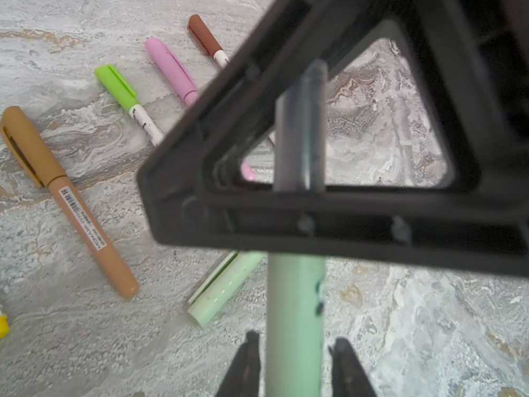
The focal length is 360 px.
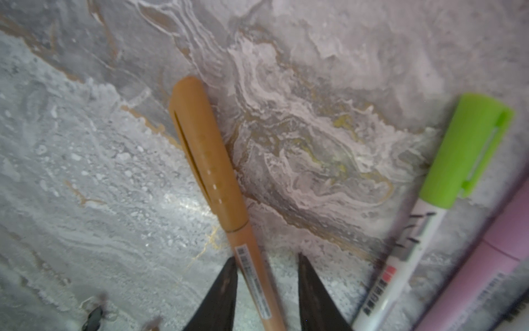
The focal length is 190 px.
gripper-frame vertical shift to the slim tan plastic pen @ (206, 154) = Up by 2 inches
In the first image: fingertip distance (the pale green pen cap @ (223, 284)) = 5 inches
